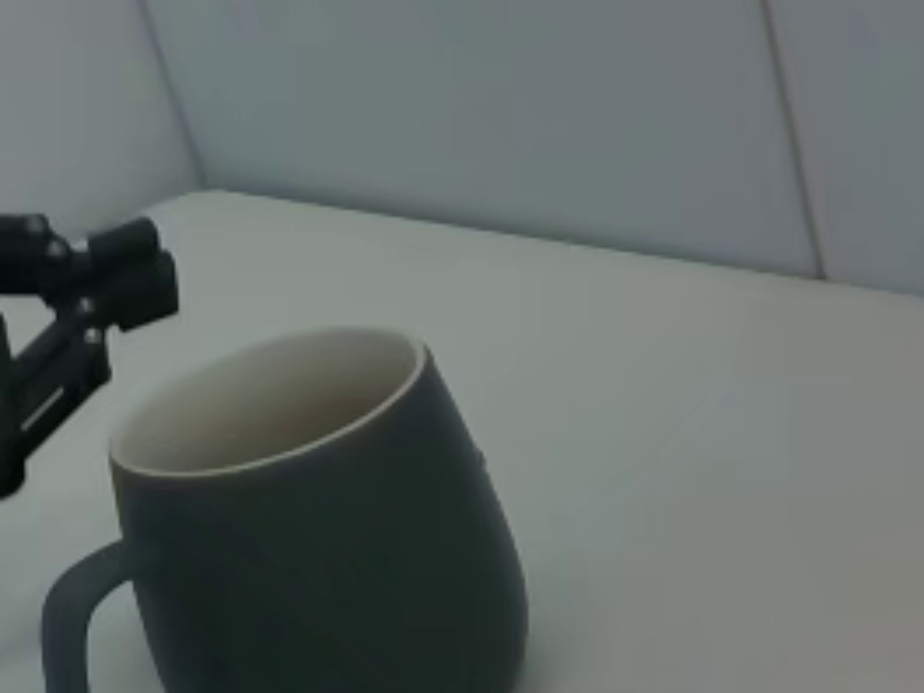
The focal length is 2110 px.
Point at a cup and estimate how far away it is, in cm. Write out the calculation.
Pixel: (313, 561)
Endpoints: (44, 630), (506, 515)
Span in pixels = sqrt((506 - 44)^2 + (630 - 515)^2) = 476 px
Real span ≈ 11.4 cm
Distance = focal length * real span / span in pixels = 2110 * 11.4 / 476 = 50.5 cm
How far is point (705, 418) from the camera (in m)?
0.621
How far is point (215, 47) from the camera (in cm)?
94.0
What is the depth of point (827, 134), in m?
0.651
